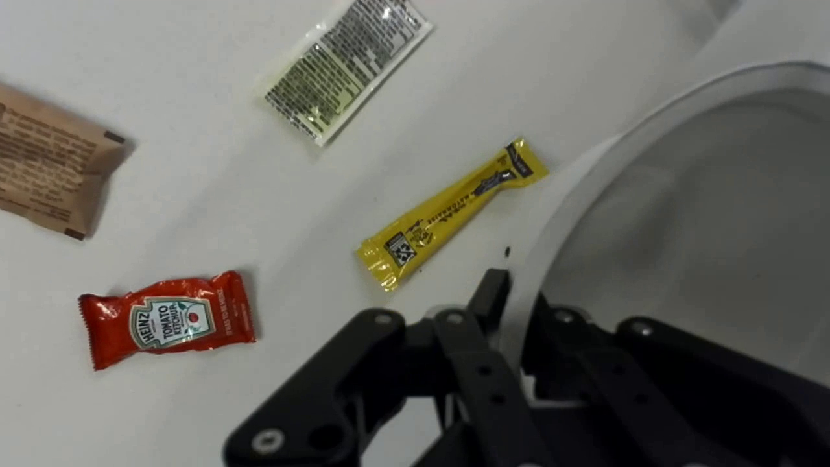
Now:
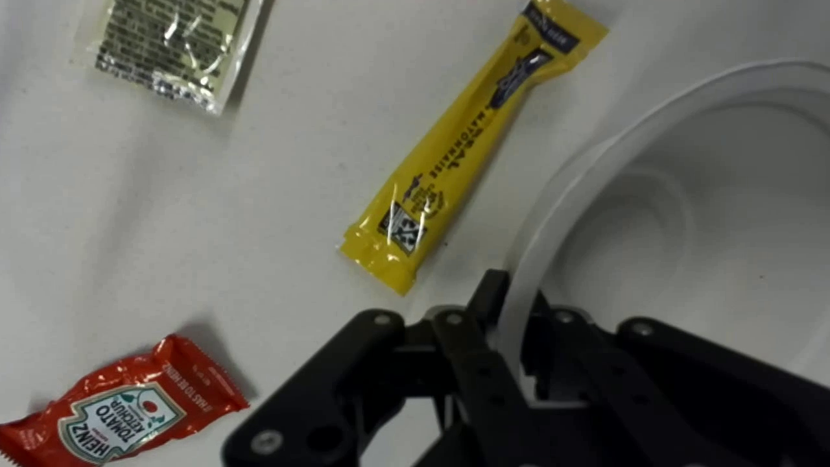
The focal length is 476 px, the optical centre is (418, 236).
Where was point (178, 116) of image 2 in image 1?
[293, 137]
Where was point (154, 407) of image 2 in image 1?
[196, 319]
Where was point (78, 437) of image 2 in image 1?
[139, 322]
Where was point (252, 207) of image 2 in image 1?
[313, 206]
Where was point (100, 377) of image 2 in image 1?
[171, 284]
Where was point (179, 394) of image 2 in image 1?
[218, 314]
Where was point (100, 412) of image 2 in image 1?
[160, 309]
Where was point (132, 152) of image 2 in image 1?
[260, 149]
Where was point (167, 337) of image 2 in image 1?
[226, 272]
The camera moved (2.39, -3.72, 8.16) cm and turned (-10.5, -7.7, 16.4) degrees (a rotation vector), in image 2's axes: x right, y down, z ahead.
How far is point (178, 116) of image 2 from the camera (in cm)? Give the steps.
Same point in image 1: (293, 137)
Lens distortion: small
Without the rotation = (293, 137) rotated by (10.5, 7.7, -16.4) degrees = (319, 79)
Shift in x = 319 − 178 = 141 px
Pixels from centre = 319 − 418 = -99 px
Depth = (focal length × move right − pixels from centre × move ahead) / shift = (476 × 2.39 − (-99) × 8.16) / 141 = (1137.64 − (-807.84)) / 141 = 1945.48 / 141 = 13.8 cm
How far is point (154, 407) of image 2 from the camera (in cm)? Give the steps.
Same point in image 1: (196, 319)
Lens distortion: small
Without the rotation = (196, 319) rotated by (10.5, 7.7, -16.4) degrees = (291, 276)
Shift in x = 291 − 154 = 137 px
Pixels from centre = 291 − 418 = -127 px
Depth = (focal length × move right − pixels from centre × move ahead) / shift = (476 × 2.39 − (-127) × 8.16) / 137 = (1137.64 − (-1036.32)) / 137 = 2173.96 / 137 = 15.9 cm
